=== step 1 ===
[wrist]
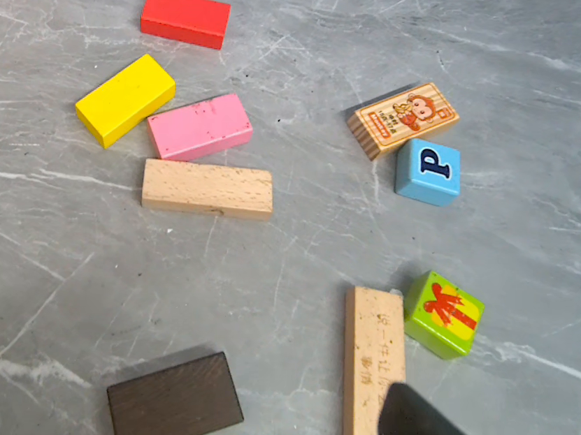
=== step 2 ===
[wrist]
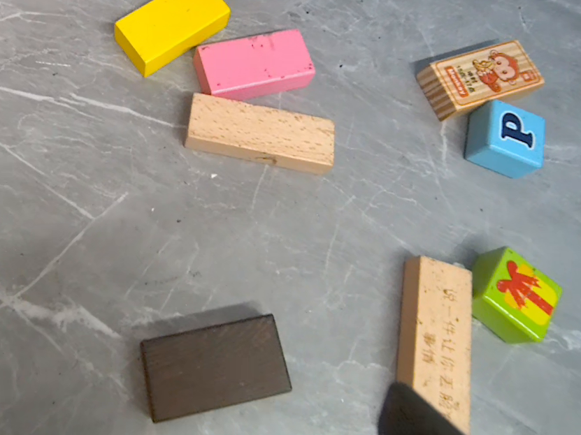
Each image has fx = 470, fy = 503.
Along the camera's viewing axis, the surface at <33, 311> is twenty centimetres out.
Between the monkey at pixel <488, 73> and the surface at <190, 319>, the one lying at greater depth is the monkey at pixel <488, 73>.
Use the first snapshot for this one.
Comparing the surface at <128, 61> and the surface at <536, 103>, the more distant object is the surface at <536, 103>.
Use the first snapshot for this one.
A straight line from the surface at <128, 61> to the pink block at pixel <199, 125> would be eight centimetres long.
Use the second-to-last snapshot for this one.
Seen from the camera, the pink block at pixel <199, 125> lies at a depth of twenty-eight centimetres.
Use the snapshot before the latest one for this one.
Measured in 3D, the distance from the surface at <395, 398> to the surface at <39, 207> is twenty-two centimetres.
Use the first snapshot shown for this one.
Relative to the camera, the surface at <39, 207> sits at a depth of twenty-five centimetres.
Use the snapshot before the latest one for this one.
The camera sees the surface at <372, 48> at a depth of thirty-six centimetres.
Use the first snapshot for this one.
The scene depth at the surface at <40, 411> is twenty-two centimetres.
